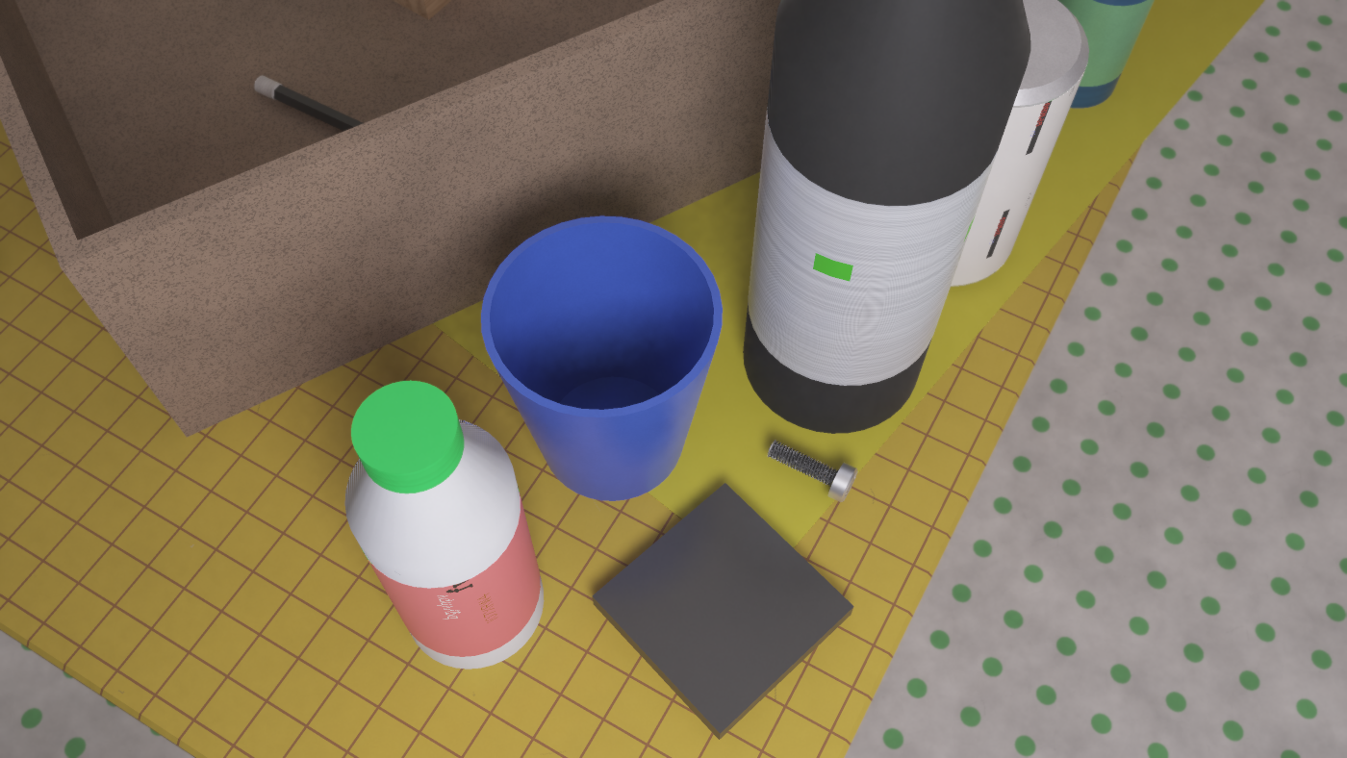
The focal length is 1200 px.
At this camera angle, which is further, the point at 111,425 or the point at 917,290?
the point at 111,425

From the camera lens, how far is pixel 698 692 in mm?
436

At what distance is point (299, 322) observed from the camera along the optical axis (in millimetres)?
480

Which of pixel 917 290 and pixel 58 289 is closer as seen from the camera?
pixel 917 290

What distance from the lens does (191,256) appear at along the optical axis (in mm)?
422

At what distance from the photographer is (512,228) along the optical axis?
506 mm

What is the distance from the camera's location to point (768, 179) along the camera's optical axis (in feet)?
1.321

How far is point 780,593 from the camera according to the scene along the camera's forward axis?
1.494 ft

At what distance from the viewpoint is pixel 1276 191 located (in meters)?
1.493

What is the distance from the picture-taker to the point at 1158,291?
1.416 meters

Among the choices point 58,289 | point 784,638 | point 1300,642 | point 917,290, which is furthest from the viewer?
point 1300,642

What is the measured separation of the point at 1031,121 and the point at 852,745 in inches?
32.83

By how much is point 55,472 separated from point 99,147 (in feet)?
0.564

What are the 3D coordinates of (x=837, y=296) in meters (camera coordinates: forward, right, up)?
(0.417, 0.057, 0.029)

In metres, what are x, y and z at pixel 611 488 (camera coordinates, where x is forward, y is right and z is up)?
(0.469, -0.024, -0.043)

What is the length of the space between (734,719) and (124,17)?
0.472 metres

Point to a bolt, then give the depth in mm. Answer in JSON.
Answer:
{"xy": [816, 469], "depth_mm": 480}

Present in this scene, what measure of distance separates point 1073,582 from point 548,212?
90.2 centimetres

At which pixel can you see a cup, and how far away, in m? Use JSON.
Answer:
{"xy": [604, 348], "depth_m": 0.495}
